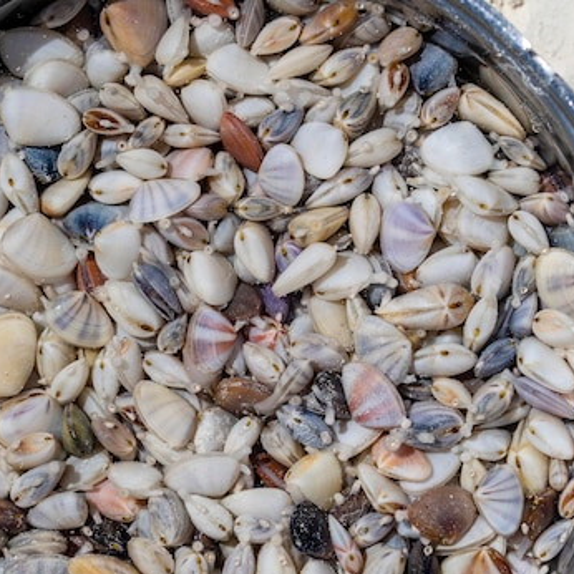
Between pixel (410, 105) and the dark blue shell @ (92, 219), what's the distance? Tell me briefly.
Roughly 78 mm.
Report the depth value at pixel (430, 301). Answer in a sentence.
It's 419 mm away.
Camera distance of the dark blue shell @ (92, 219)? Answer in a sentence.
Its depth is about 426 mm.
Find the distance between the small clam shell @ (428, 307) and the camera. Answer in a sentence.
It's 419 mm away.
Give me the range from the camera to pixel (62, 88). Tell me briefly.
427 mm, roughly.
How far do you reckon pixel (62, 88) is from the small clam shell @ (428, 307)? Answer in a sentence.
My estimate is 98 mm.
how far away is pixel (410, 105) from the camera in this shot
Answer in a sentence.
That's 427 mm.
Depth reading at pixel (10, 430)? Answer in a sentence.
The camera is 421 mm from pixel (10, 430).
